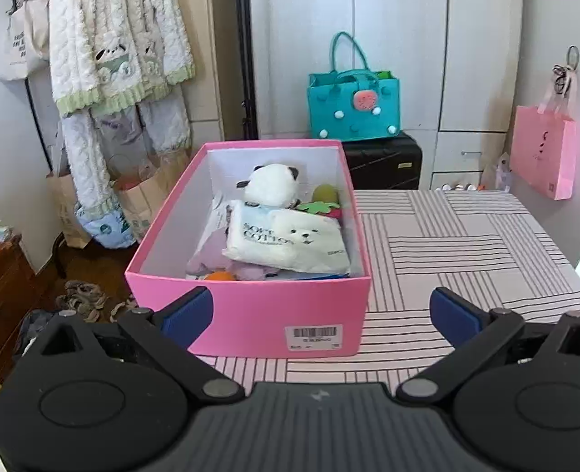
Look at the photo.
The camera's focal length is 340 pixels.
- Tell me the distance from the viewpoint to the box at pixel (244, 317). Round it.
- 0.28 meters
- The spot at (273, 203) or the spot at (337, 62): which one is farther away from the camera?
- the spot at (337, 62)
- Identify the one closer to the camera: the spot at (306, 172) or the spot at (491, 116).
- the spot at (306, 172)
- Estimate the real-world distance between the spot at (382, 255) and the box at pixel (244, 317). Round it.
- 0.23 meters
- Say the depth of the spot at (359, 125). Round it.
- 1.02 meters
